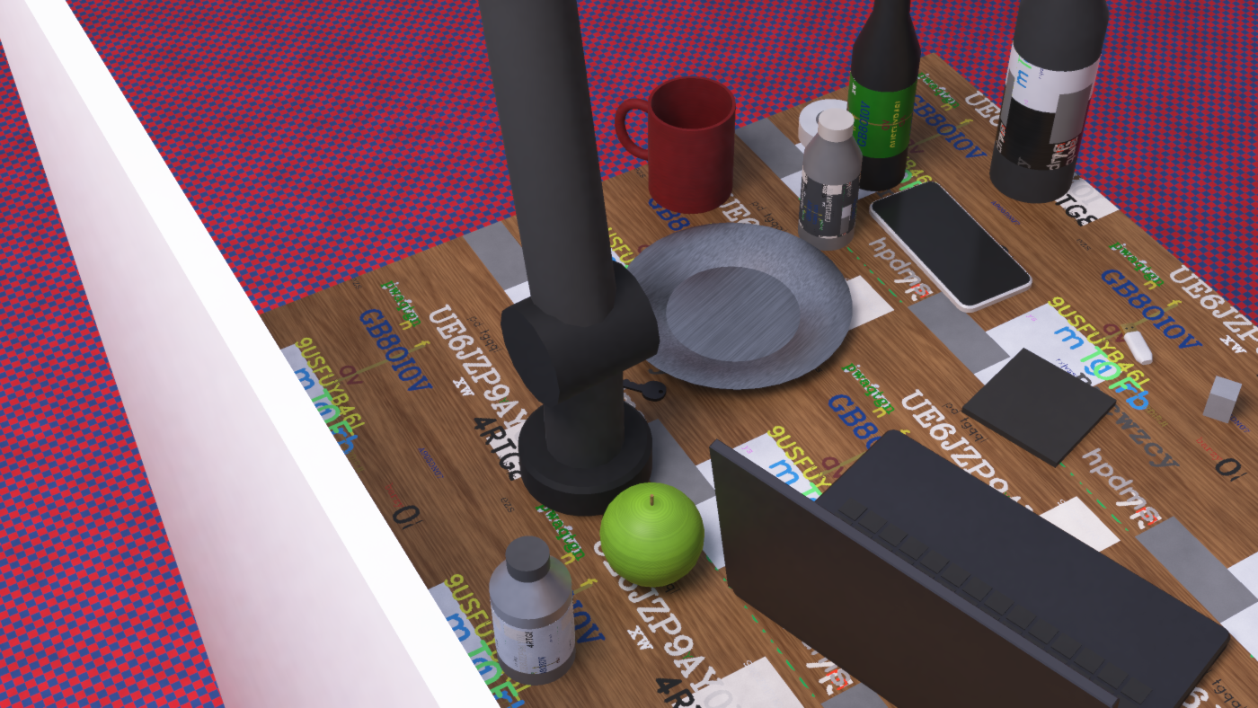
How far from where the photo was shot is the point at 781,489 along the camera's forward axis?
3.656ft

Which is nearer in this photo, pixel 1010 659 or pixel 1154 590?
pixel 1010 659

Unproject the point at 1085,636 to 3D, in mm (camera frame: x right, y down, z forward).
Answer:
(329, 204, 1250)

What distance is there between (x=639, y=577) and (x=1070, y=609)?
1.037 ft

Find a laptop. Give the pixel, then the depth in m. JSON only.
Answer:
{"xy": [972, 557], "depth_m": 1.300}

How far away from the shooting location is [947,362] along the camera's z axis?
1.455 meters

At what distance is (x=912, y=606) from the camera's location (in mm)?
1093

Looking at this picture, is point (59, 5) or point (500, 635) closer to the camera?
point (59, 5)

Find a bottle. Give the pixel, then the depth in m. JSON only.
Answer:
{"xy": [830, 182], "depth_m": 1.494}

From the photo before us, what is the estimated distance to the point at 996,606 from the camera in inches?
49.90

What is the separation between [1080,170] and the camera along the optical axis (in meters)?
2.963

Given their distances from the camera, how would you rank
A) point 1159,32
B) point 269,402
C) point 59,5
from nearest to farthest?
point 269,402 → point 59,5 → point 1159,32

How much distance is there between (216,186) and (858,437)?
1.835 metres

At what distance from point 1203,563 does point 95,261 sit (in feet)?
2.777

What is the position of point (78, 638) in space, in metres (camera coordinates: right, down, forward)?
(-0.739, 0.382, 2.328)

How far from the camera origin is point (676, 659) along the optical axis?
125.5cm

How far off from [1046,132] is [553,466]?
1.798 ft

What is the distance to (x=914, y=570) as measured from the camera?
3.504 ft

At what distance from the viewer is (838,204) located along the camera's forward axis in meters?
1.512
